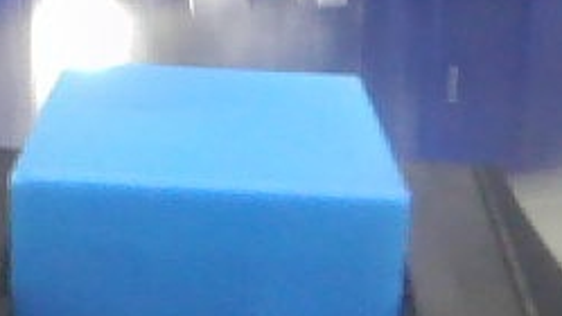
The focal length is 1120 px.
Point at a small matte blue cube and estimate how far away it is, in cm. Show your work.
Position in the image: (208, 220)
Endpoints: (15, 288), (398, 308)
Size in pixels = √((398 - 15)² + (308 - 288)²) = 384 px
Physical size ≈ 3.4 cm
Distance = focal length × physical size / size in pixels = 1120 × 3.4 / 384 = 9.9 cm
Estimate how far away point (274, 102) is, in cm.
11.4
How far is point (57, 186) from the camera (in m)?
0.096
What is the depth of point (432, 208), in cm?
10.9
